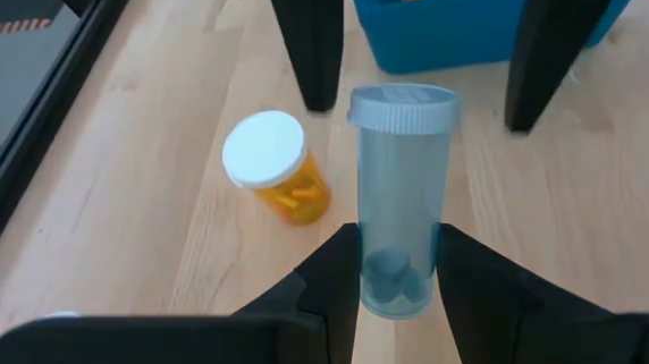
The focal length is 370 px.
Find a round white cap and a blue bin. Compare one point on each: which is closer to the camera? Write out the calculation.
Round white cap: at (263, 150), depth ≈ 19.0 cm
Blue bin: at (447, 31), depth ≈ 24.5 cm
Depths: 19.0 < 24.5
Closer: round white cap
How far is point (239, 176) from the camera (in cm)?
18.6
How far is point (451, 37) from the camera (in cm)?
25.2
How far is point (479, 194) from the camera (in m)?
0.226
